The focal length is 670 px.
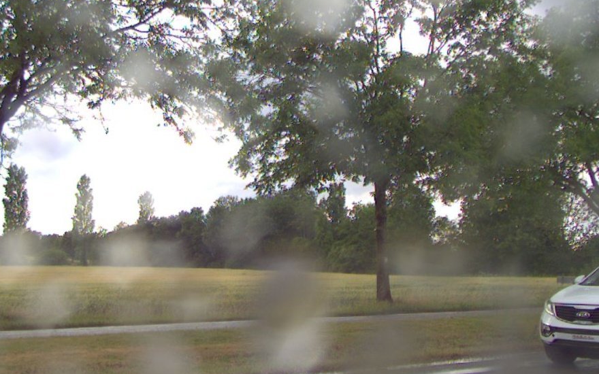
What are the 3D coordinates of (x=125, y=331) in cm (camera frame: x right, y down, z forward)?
(-329, 263, 1221)

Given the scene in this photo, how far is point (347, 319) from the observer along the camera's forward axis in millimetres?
15512

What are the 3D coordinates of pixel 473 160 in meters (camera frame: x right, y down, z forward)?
(4.92, -0.69, 20.71)

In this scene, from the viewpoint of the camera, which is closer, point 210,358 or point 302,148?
point 210,358

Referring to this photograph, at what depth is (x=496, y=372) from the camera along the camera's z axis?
8.82 metres

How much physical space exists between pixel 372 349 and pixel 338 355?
1133mm

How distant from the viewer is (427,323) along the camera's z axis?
51.1 ft

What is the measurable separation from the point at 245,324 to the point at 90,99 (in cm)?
571

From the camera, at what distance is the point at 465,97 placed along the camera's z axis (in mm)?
21258

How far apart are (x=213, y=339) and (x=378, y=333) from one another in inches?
134

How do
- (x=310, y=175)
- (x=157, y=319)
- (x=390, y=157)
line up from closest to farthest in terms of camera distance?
(x=157, y=319) → (x=390, y=157) → (x=310, y=175)

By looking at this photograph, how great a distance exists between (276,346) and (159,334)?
2.42 metres

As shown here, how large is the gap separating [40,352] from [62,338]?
3.96 ft

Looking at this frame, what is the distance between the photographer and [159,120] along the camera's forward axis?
15.2 metres

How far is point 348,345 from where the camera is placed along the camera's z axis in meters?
12.0

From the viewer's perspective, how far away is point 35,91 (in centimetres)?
1849

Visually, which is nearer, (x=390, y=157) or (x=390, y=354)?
(x=390, y=354)

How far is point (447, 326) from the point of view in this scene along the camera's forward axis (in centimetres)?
1511

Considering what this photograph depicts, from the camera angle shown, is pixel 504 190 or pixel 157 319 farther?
pixel 504 190

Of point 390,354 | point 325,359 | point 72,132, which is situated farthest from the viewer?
point 72,132

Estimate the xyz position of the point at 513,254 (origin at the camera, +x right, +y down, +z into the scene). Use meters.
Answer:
(24.48, 7.76, 83.02)

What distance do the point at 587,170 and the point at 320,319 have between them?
2397cm

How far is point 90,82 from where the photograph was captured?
11.2m
